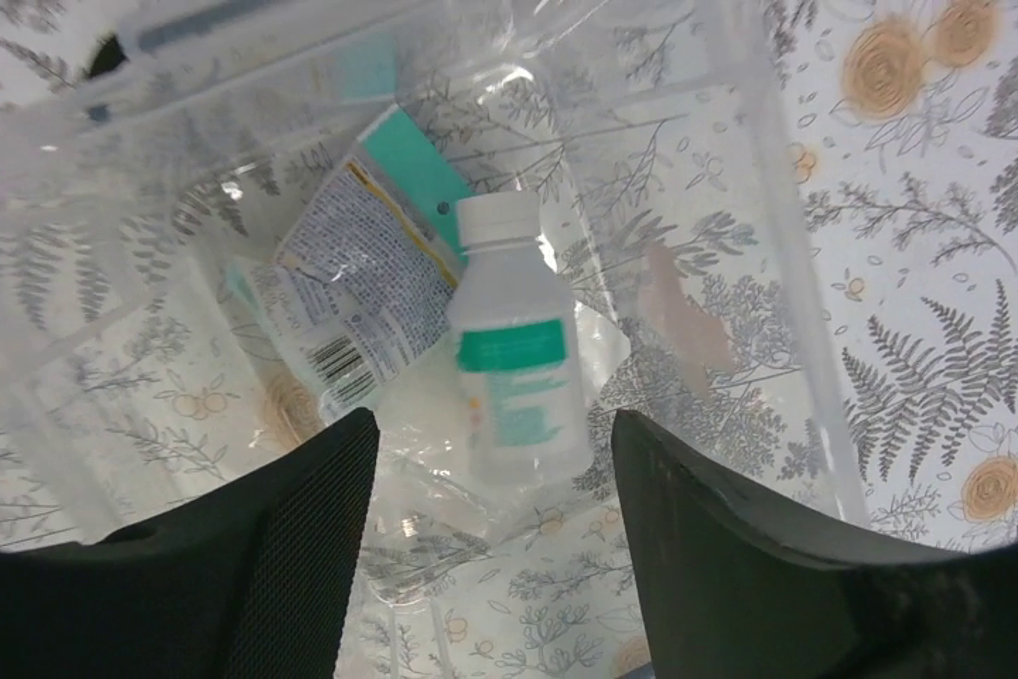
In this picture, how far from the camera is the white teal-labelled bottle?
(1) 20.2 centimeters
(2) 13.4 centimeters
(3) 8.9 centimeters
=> (1)
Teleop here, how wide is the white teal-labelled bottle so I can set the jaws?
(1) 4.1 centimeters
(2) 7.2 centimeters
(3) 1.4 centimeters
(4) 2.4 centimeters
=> (1)
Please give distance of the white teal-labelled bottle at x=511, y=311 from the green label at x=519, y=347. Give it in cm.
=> 1.2 centimeters
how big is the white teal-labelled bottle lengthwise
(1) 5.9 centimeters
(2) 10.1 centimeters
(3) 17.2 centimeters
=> (2)
